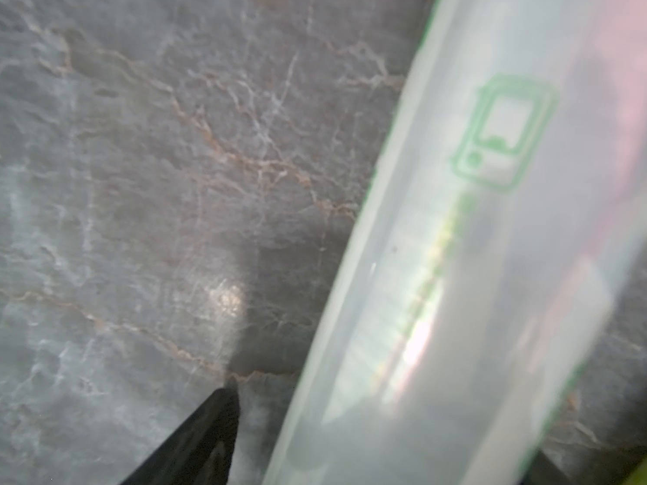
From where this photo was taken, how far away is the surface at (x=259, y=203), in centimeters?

I'd say 8.6 centimeters.

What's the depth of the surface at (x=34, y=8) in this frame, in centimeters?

I'd say 8.0 centimeters.

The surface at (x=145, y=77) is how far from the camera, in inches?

Somewhere near 3.2 inches.

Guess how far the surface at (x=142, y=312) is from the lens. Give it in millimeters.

That's 95 millimeters.

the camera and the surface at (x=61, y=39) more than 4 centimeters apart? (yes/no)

Yes.

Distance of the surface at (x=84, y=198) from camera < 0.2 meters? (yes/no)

Yes.

